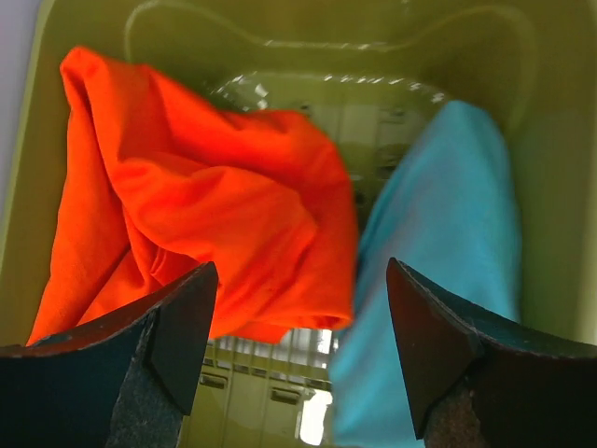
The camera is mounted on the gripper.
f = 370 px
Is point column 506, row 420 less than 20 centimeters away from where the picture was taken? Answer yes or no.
yes
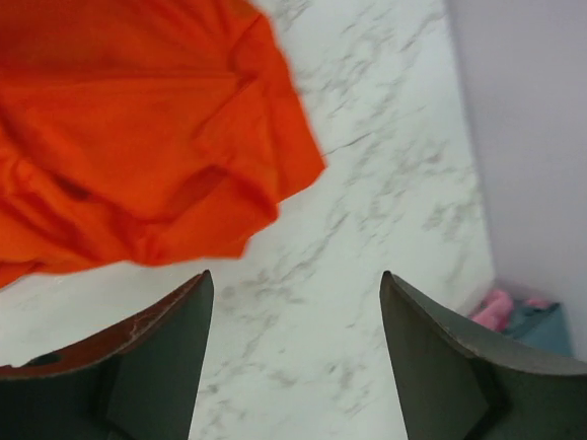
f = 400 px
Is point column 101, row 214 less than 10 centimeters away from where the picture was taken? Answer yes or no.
no
